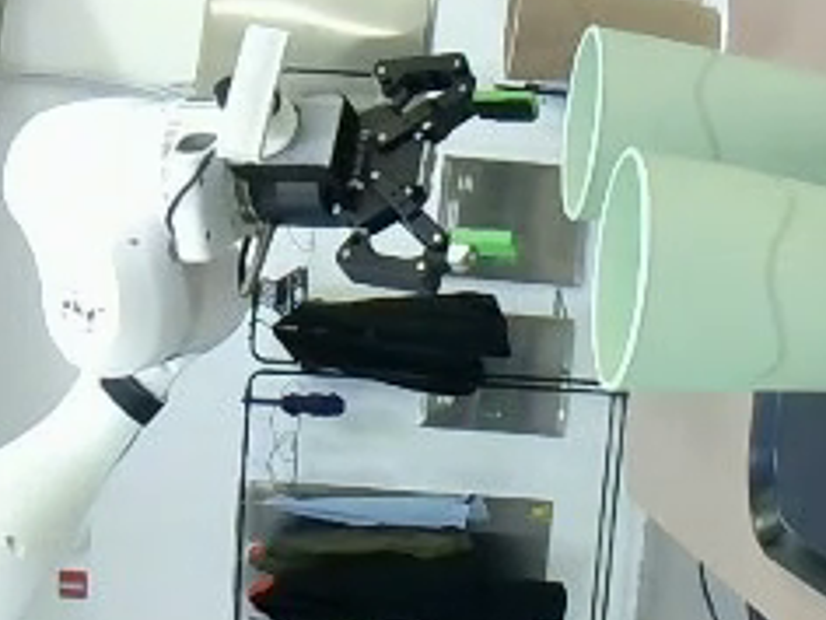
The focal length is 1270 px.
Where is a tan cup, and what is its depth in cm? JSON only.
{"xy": [547, 15], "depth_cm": 89.0}
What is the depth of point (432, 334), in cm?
403.7
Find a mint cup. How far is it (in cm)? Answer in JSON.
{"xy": [733, 278], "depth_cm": 41.4}
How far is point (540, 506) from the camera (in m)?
4.256
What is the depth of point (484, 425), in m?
4.301
